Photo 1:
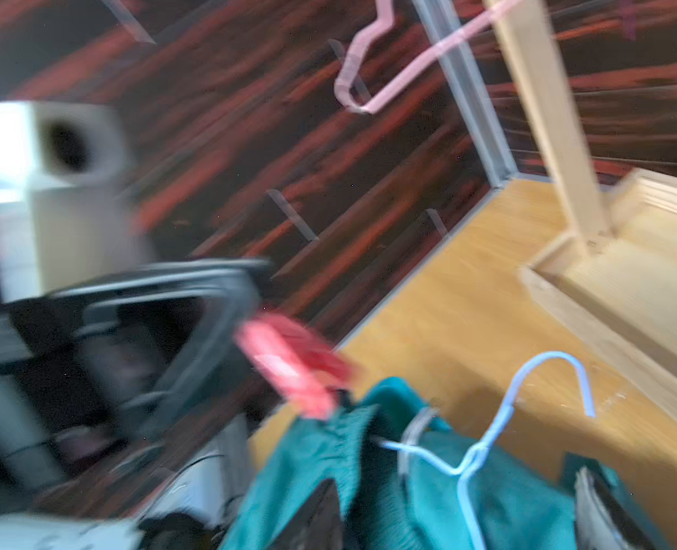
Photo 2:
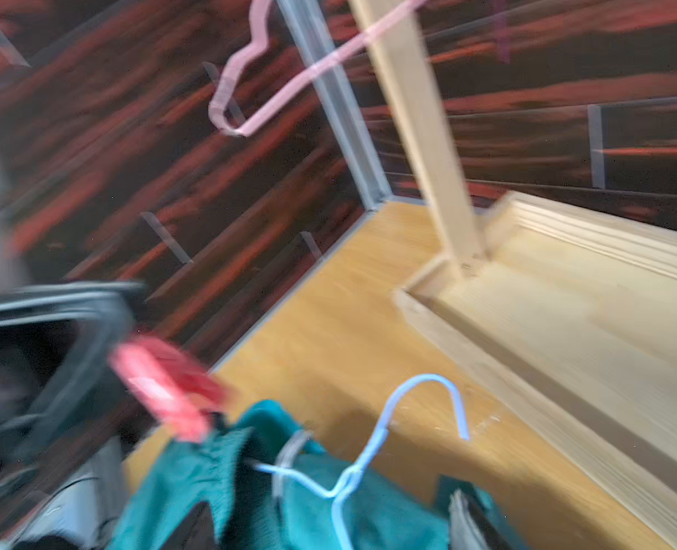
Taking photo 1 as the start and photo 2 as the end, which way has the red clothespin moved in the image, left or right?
Left
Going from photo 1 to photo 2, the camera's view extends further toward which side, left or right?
Right
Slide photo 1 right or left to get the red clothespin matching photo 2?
Left
